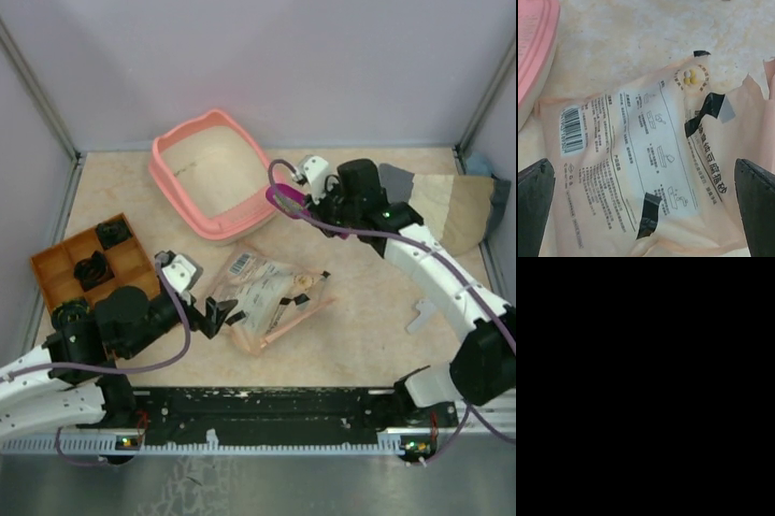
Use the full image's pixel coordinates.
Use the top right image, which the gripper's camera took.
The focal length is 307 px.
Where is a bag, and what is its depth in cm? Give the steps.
Position in the image: (623, 151)
Edges: (640, 78), (686, 254)
Size in the image = sqrt((686 - 640)^2 + (254 - 78)^2) = 182 px
Actual size ≈ 21.9 cm
Distance = focal length * actual size / size in the image = 307 * 21.9 / 182 = 36.9 cm
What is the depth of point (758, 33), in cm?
52.9
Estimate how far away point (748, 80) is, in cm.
36.1
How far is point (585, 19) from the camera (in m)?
0.554
